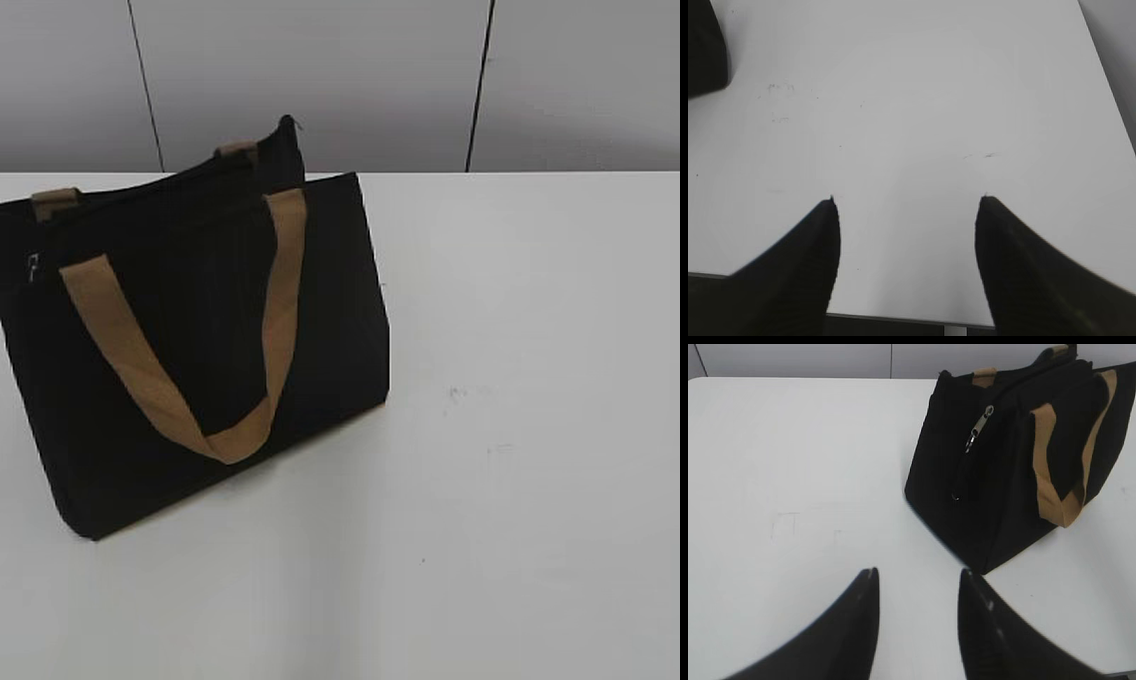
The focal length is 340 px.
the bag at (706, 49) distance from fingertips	39 centimeters.
